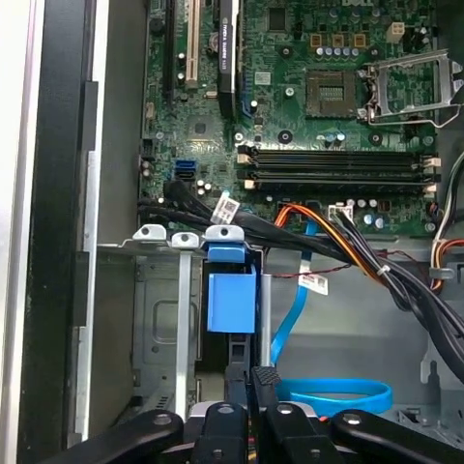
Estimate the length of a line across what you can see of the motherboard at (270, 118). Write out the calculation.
Real size ≈ 22.8 cm
Opposite edges: (144, 118), (422, 118)
Size in pixels = 422 - 144 = 278 px
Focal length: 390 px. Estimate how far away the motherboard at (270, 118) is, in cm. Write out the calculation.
Distance = focal length * real size / size in pixels = 390 * 22.8 / 278 = 32.0 cm
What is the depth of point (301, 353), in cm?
32.3
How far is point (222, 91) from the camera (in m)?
0.26
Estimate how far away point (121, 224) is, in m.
0.26
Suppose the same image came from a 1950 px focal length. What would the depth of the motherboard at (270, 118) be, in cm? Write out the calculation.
Distance = focal length * real size / size in pixels = 1950 * 22.8 / 278 = 159.9 cm
